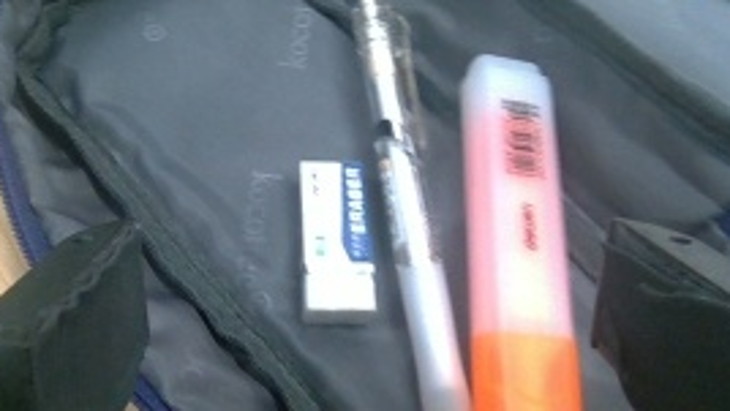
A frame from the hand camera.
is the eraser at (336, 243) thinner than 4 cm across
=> Yes
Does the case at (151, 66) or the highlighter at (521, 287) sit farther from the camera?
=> The case
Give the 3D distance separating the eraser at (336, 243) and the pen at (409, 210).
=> Around 2.2 cm
